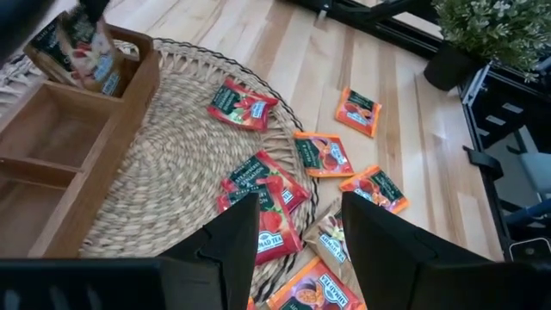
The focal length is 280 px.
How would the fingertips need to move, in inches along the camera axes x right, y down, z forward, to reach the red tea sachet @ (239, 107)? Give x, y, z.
-2.2, -3.2, 9.4

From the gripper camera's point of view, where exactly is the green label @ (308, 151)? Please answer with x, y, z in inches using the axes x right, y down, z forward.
1.5, -0.3, 13.5

